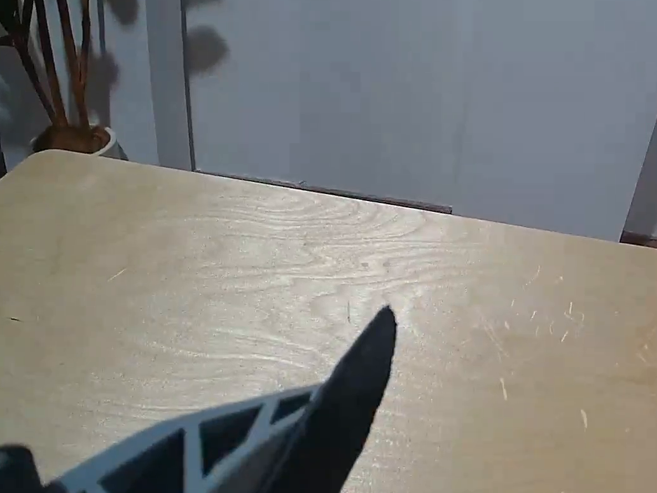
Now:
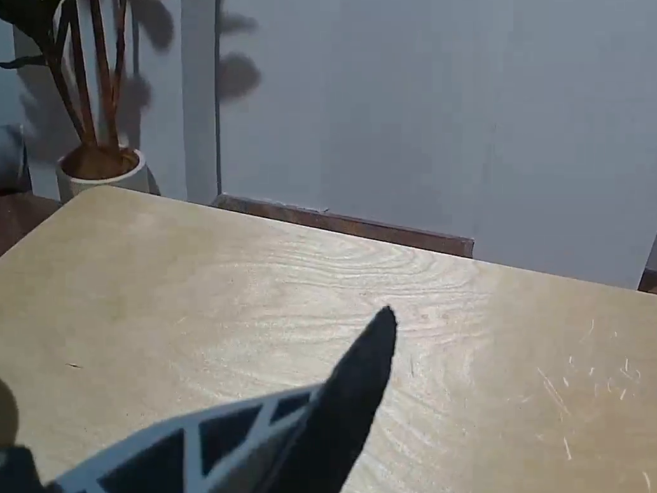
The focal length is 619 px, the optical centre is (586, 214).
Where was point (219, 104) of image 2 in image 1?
[189, 78]
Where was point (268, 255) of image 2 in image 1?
[209, 209]
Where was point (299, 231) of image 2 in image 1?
[245, 187]
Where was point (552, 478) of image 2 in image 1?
[486, 417]
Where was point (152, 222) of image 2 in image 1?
[98, 183]
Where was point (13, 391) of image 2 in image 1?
out of view
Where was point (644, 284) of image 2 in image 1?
[622, 250]
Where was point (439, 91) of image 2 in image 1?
[409, 60]
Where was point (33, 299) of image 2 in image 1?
out of view
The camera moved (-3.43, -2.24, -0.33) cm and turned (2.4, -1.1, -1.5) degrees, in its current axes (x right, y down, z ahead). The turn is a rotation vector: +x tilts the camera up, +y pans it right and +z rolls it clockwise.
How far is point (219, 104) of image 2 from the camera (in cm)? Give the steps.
Match in image 1: (189, 78)
Lens distortion: too large to triangulate
Estimated depth ≈ 167.5 cm
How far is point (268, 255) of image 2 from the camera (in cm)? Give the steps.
Match in image 1: (209, 209)
Lens distortion: too large to triangulate
Estimated depth ≈ 46.1 cm
